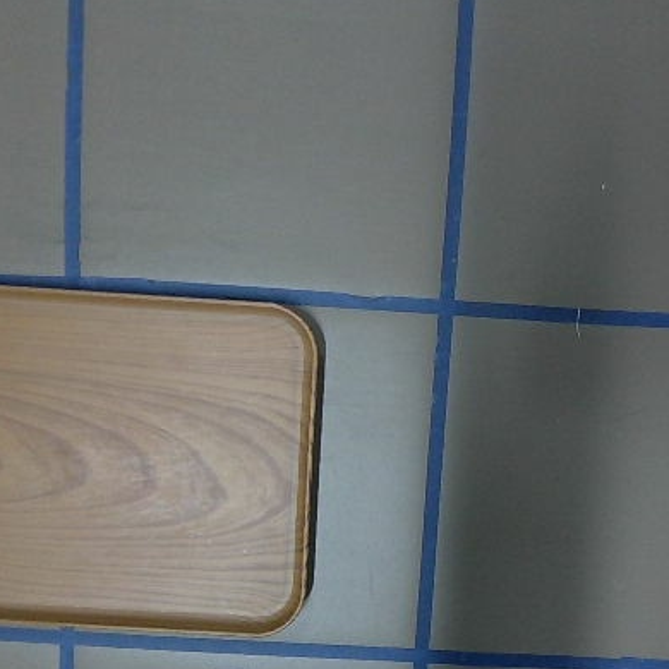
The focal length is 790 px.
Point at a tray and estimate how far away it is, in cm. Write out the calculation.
Position in the image: (96, 457)
Endpoints: (80, 624), (99, 293)
Size in the image = √((99 − 80)² + (624 − 293)²) = 332 px
True size ≈ 22.3 cm
Distance = focal length × true size ÷ size in the image = 790 × 22.3 ÷ 332 = 53.1 cm
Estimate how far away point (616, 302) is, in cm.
52.2
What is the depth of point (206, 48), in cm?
49.7
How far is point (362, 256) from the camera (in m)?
0.514
